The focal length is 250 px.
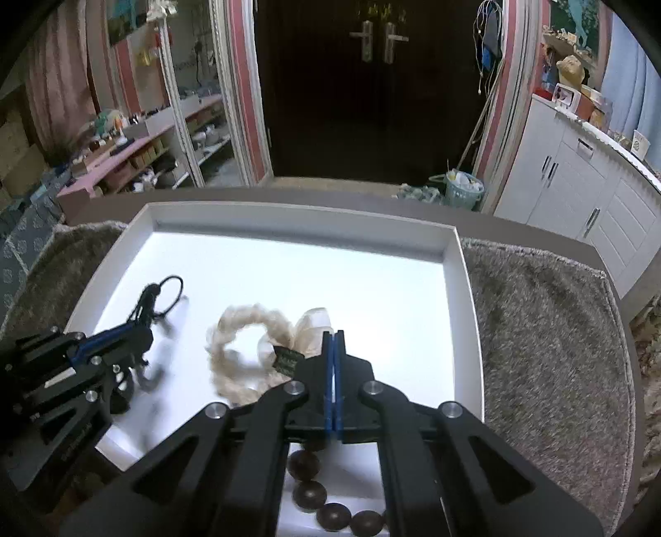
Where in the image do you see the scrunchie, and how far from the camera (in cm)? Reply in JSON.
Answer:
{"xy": [244, 355], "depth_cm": 16.5}

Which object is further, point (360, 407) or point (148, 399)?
point (148, 399)

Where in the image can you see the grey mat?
(545, 343)

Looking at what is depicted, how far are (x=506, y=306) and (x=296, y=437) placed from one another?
20.6 centimetres

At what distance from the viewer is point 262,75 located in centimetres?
119.8

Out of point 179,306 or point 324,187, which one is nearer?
point 179,306

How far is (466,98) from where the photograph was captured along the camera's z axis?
1.098 meters

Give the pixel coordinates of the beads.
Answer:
[308,492]

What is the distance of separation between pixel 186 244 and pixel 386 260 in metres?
0.203

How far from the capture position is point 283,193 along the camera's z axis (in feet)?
0.973

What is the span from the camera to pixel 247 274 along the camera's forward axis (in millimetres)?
212

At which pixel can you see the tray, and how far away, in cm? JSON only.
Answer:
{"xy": [463, 289], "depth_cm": 17.0}

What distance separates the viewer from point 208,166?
1647 mm

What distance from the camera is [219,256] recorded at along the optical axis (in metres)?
0.225

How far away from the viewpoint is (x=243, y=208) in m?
0.226

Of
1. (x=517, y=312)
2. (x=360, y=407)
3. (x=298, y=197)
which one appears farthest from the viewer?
(x=298, y=197)

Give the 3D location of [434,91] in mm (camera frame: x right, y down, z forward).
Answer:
(605, -1058, 1124)

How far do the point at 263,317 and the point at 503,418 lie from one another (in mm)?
182

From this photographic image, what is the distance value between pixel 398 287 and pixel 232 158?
2.168m

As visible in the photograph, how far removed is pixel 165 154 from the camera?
1.235 m

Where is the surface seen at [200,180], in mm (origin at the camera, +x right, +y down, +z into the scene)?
(-865, -608, 1458)
